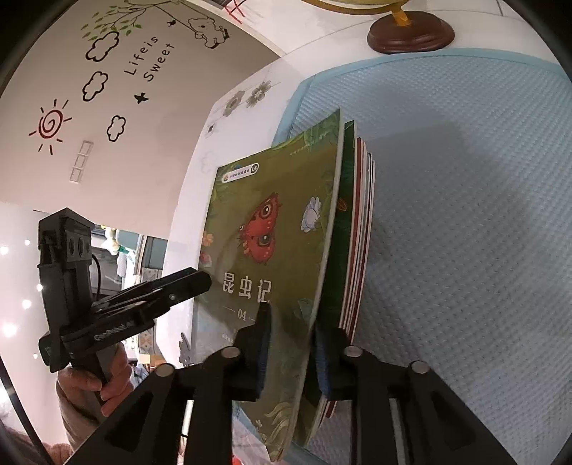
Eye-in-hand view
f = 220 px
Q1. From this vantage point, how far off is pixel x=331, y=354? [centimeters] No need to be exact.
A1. 8 centimeters

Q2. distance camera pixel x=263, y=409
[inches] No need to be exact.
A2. 5 inches

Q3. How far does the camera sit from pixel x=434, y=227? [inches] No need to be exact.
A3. 5 inches

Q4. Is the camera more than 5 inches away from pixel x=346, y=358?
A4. No

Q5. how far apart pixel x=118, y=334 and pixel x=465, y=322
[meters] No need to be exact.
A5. 0.23 meters

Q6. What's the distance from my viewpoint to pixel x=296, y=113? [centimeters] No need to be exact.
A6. 26 centimeters

